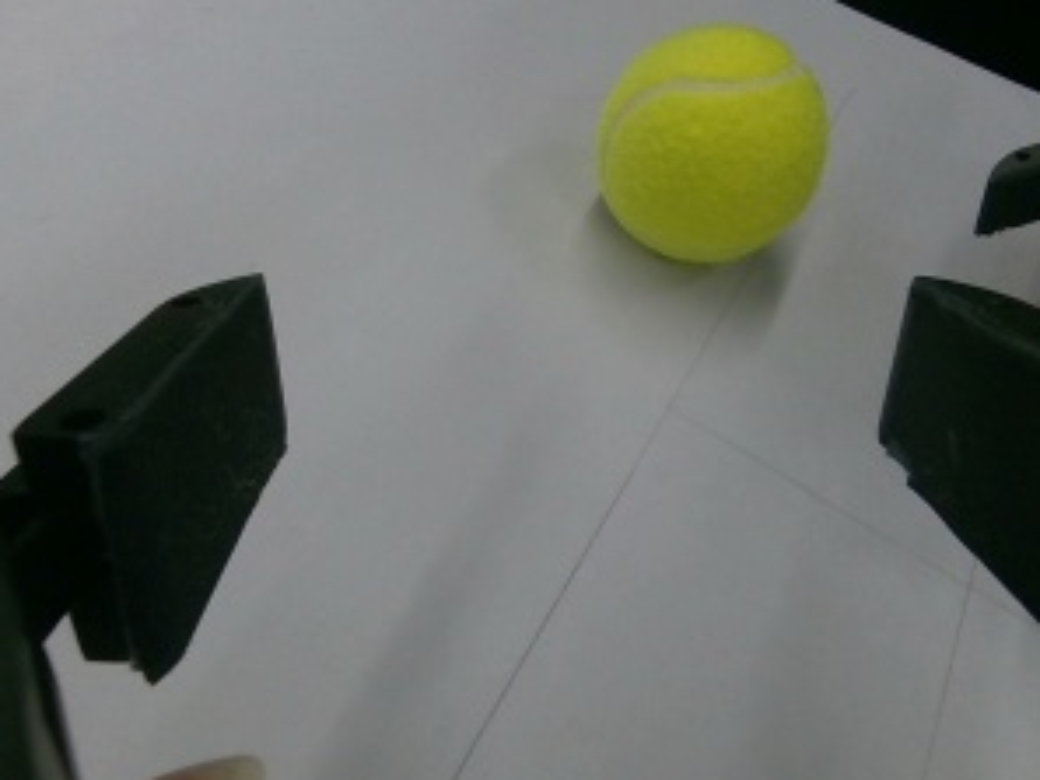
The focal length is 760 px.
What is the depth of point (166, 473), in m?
0.074
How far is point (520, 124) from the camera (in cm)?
26.9
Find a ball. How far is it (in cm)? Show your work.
Pixel: (712, 138)
Opposite edges: (712, 26), (712, 264)
Span in the image = 264 - 26 = 238 px
True span: about 6.4 cm
Depth = focal length * true span / span in the image = 760 * 6.4 / 238 = 20.4 cm
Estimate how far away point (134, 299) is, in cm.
20.2
